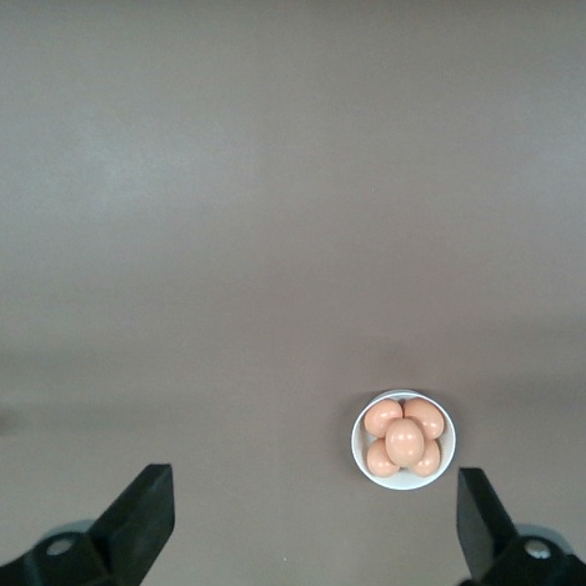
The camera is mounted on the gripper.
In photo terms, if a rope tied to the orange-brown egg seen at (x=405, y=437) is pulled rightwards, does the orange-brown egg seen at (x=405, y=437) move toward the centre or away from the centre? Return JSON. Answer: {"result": "away from the centre"}
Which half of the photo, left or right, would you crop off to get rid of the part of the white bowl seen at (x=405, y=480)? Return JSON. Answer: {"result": "right"}
